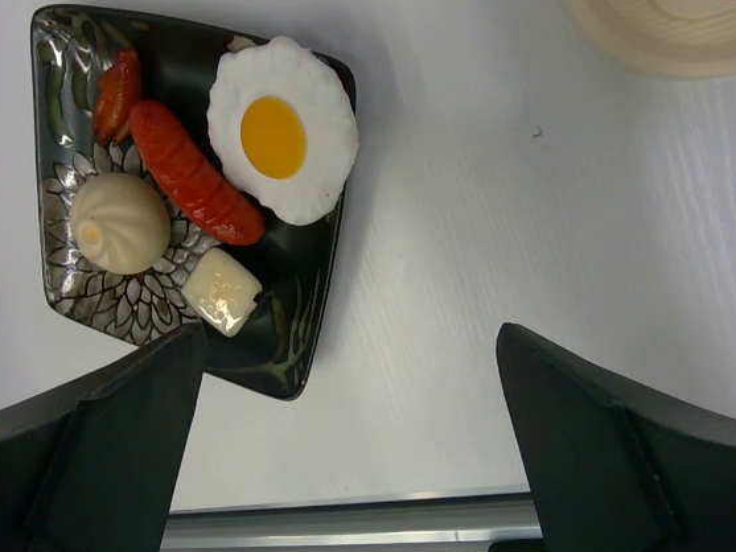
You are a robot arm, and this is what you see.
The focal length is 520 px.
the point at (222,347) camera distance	0.31 m
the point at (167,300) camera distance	0.32 m
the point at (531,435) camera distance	0.12 m
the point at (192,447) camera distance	0.37 m
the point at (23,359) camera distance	0.40 m
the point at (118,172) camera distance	0.29 m
